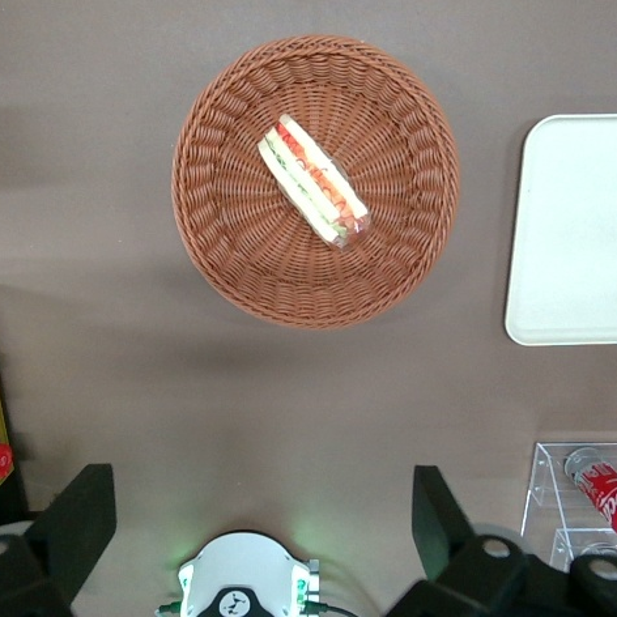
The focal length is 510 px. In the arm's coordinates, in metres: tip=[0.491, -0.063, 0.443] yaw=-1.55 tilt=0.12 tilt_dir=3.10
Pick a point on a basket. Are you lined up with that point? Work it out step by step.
Basket: at (225, 238)
Spot straight below the gripper: (295, 247)
Offset right in the picture ≈ -0.079 m
Offset up in the picture ≈ 0.012 m
Picture right, in the arm's axes = (cos(yaw), sin(yaw)) = (cos(-1.55), sin(-1.55)) = (0.021, -1.000)
Picture up, in the arm's axes = (-sin(yaw), cos(yaw)) = (1.000, 0.021)
Move = offset right * picture right + offset up * picture up = -0.079 * (0.021, -1.000) + 0.012 * (1.000, 0.021) = (0.010, 0.079) m
New position = tip + move = (0.491, -0.063) + (0.010, 0.079) = (0.501, 0.016) m
Distance to move = sqrt(0.010^2 + 0.079^2) = 0.080 m
Lined up (within 0.02 m)? 0.080 >= 0.02, so no
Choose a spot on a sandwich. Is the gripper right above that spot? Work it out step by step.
Sandwich: at (313, 181)
Spot straight below the gripper: (295, 247)
Offset right in the picture ≈ 0.019 m
Offset up in the picture ≈ 0.077 m
Picture right, in the arm's axes = (cos(yaw), sin(yaw)) = (cos(-1.55), sin(-1.55)) = (0.021, -1.000)
Picture up, in the arm's axes = (-sin(yaw), cos(yaw)) = (1.000, 0.021)
Move = offset right * picture right + offset up * picture up = 0.019 * (0.021, -1.000) + 0.077 * (1.000, 0.021) = (0.077, -0.017) m
New position = tip + move = (0.491, -0.063) + (0.077, -0.017) = (0.568, -0.080) m
Distance to move = sqrt(0.077^2 + (-0.017)^2) = 0.079 m
Lined up (within 0.02 m)? 0.079 >= 0.02, so no
